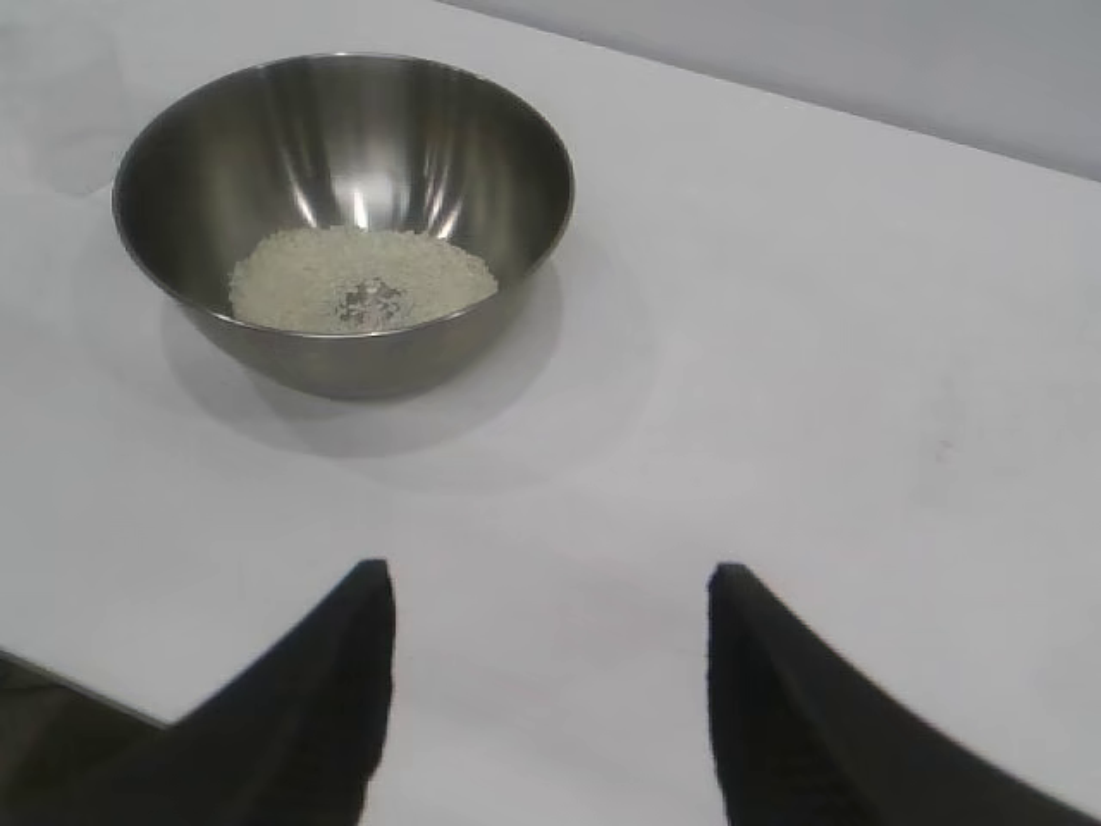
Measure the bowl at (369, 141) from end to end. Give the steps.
Actual size: about 20.5 cm
Endpoints: (167, 109), (519, 308)
Size in pixels = sqrt((519 - 167)^2 + (308 - 109)^2) = 404 px
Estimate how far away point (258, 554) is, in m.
0.379
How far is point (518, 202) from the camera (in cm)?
48.0
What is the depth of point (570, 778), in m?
0.329
